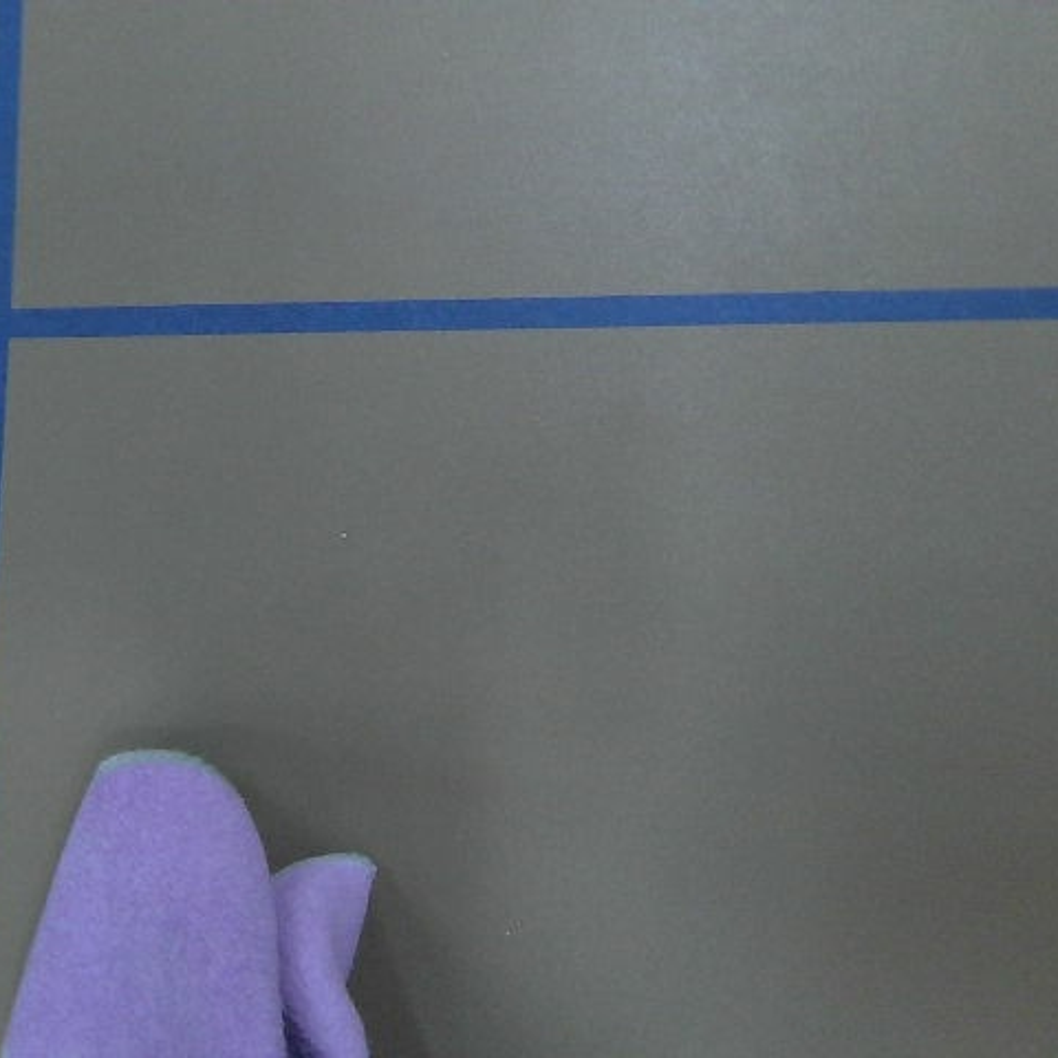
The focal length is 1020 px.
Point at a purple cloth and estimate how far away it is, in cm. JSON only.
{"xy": [173, 953], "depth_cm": 24.4}
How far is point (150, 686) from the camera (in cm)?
31.7
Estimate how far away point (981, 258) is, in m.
0.32
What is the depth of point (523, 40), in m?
0.33
